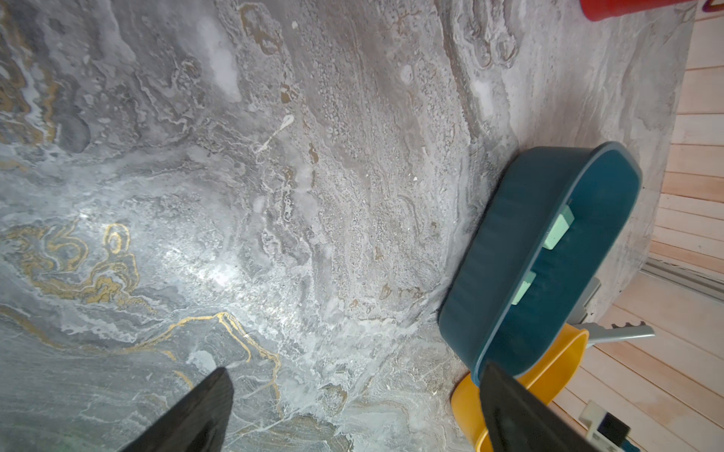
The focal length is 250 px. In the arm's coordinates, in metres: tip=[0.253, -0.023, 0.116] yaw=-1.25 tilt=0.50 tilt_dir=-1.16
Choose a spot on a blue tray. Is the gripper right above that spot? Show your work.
Blue tray: at (592, 179)
Going straight down, the gripper lands at: (286, 250)
Error right in the image ≈ 0.316 m
Error up in the image ≈ 0.019 m
Image right, in the arm's axes = (cos(yaw), sin(yaw)) = (cos(-1.25), sin(-1.25)) = (0.315, -0.949)
Image up, in the arm's axes = (-sin(yaw), cos(yaw)) = (0.949, 0.315)
Move = error right × image right + error up × image up = 0.316 × (0.315, -0.949) + 0.019 × (0.949, 0.315) = (0.118, -0.294) m
Target = tip + move = (0.253, -0.023) + (0.118, -0.294) = (0.371, -0.317) m
Length of the move = √(0.118² + (-0.294)²) = 0.317 m
Lined up (within 0.02 m)? 0.317 ≥ 0.02, so no
